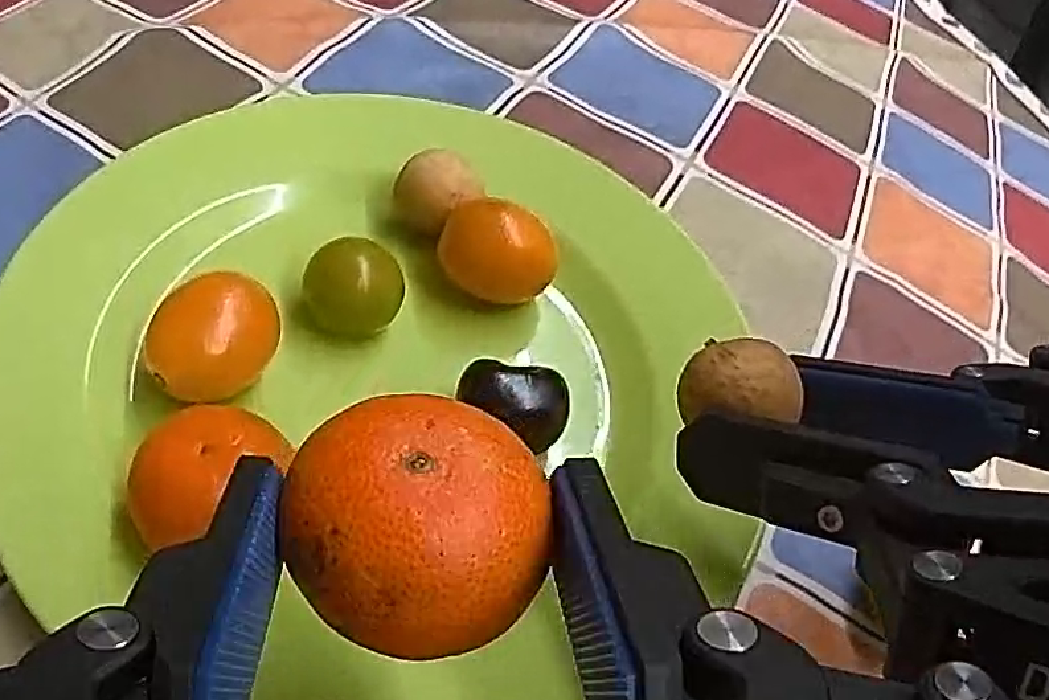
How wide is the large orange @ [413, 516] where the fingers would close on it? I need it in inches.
Roughly 1.5 inches.

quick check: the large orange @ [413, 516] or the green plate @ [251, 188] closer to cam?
The large orange is closest.

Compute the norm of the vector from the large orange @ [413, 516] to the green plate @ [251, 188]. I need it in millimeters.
I'd say 176 millimeters.

